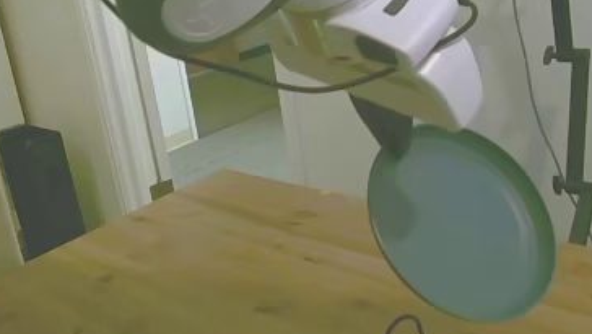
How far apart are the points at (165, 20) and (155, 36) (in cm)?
1.7
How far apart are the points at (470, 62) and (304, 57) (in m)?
0.153
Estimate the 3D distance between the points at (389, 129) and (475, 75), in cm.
12.3
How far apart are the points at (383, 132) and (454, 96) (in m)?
0.142
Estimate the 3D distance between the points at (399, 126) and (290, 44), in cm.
12.0
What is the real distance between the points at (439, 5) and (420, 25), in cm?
2.2
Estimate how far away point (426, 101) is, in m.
0.474
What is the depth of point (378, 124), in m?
0.575
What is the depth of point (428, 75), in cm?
43.5
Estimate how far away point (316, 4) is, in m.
0.431
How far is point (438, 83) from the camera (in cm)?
43.8
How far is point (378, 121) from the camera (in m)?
0.573
